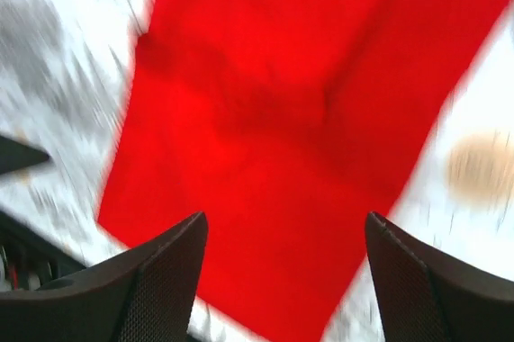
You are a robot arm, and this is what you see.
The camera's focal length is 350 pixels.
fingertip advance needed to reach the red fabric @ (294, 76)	12.4 cm
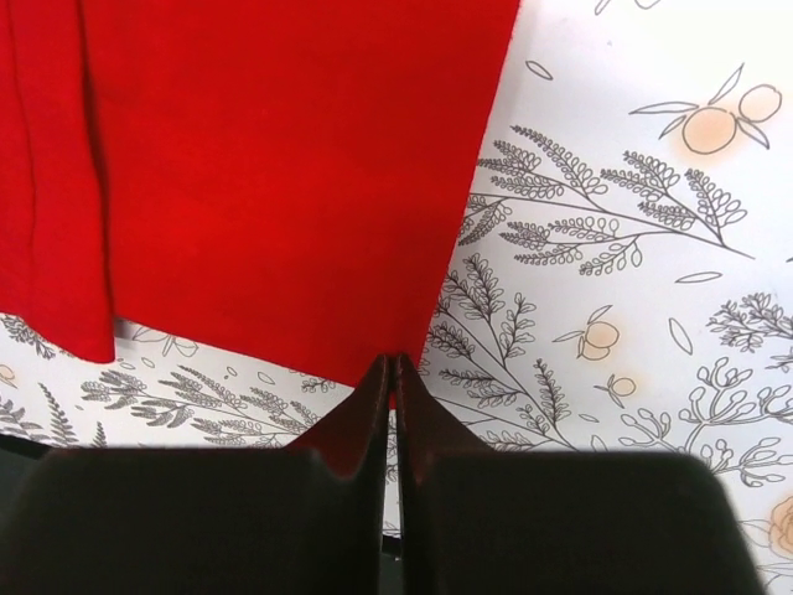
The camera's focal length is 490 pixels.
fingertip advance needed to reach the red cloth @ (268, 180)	3.3 cm
